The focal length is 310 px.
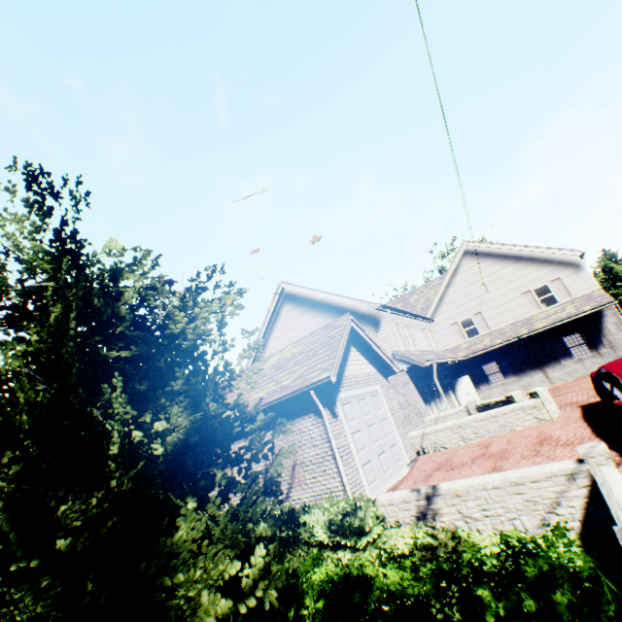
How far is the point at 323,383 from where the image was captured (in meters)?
8.82

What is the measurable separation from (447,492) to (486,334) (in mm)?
17914

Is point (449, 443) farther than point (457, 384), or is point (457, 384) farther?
point (457, 384)

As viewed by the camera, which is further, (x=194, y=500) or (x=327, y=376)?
(x=327, y=376)

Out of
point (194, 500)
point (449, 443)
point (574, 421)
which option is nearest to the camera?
point (194, 500)

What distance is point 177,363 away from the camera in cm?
335

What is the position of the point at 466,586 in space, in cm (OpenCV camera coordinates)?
(168, 299, 338)

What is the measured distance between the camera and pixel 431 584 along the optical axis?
3.53 m

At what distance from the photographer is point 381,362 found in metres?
13.3

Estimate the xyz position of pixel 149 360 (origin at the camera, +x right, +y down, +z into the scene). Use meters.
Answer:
(-1.70, 0.51, 3.26)

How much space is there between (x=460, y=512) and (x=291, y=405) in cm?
518

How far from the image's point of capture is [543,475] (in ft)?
19.9

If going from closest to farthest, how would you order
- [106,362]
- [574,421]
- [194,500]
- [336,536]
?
[194,500], [106,362], [336,536], [574,421]

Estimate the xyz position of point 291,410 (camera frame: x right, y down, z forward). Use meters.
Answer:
(-0.63, 3.17, 9.91)

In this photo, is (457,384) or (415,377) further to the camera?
(457,384)

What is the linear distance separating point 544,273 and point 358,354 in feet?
54.2

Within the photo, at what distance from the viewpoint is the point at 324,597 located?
421 cm

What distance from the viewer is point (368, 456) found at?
981cm

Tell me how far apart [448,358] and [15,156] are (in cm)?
1954

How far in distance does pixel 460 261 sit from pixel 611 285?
28071mm

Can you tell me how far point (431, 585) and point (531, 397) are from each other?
30.6 ft

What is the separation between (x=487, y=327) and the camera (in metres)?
22.3

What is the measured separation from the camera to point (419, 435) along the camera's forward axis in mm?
12305
